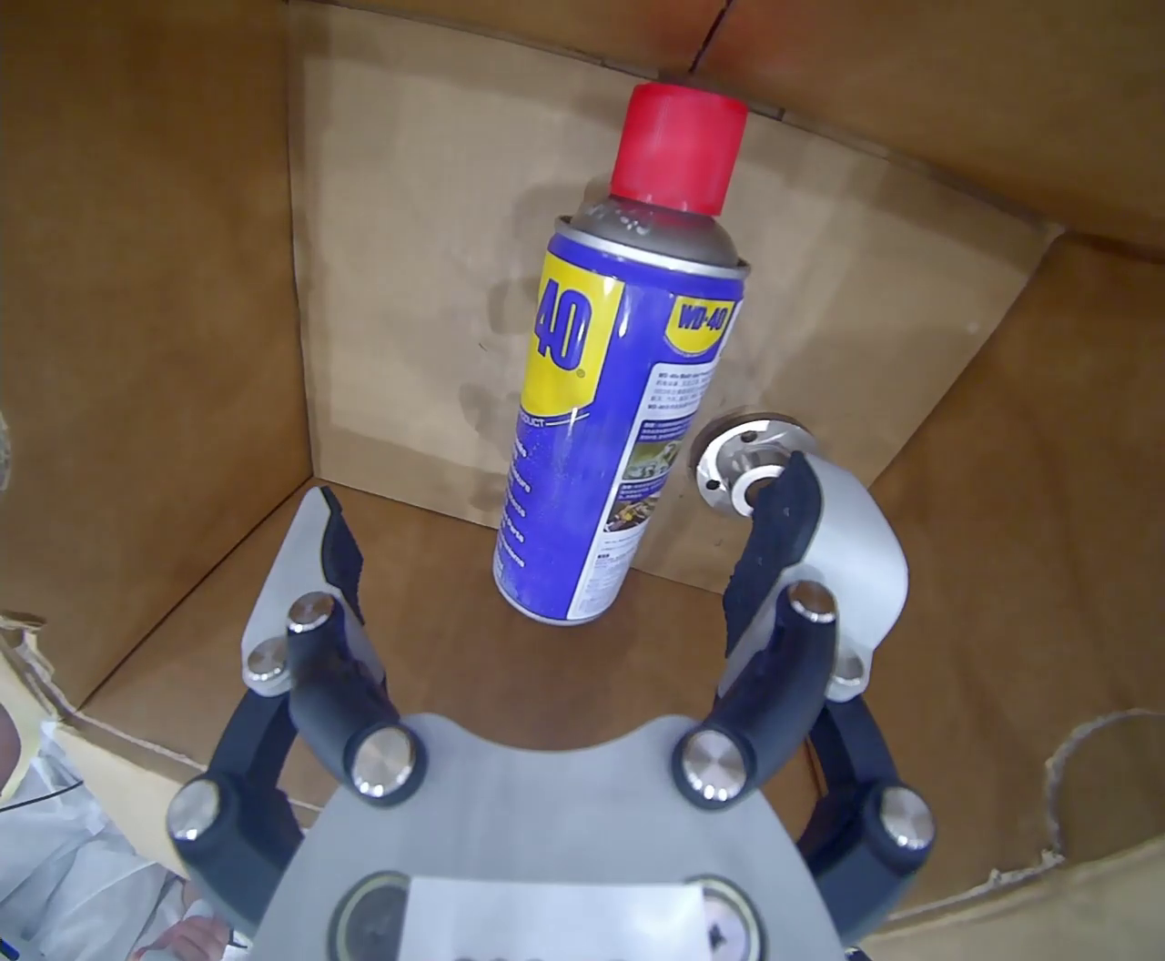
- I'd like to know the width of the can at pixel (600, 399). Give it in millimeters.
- Approximately 58 mm.
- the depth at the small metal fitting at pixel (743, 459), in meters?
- Approximately 0.191 m.
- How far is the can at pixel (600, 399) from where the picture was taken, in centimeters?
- Approximately 13.1 cm.
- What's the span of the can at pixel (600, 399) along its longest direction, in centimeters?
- Approximately 19.0 cm.
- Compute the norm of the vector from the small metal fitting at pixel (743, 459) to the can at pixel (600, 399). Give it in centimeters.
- Approximately 9.3 cm.
